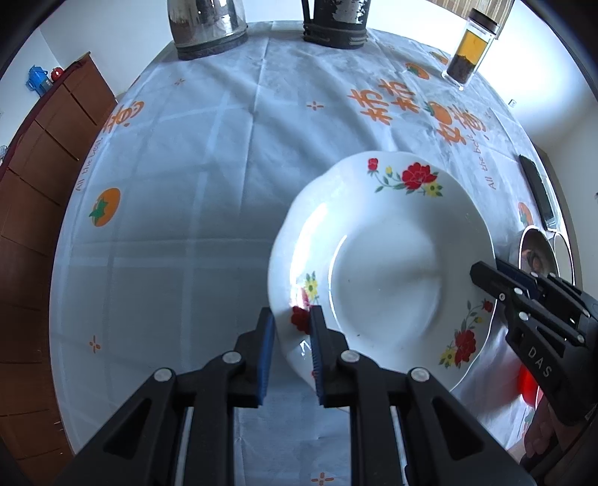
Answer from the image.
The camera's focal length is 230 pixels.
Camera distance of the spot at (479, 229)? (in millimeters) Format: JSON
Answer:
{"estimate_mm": 136}
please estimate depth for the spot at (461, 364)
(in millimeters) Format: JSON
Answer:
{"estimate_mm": 121}
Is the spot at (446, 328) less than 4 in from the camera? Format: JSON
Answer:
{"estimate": false}
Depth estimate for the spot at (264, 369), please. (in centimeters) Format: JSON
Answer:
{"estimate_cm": 7.8}
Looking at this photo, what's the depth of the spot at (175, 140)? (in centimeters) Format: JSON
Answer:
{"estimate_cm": 23.2}
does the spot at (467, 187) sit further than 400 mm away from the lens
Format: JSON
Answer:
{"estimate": false}
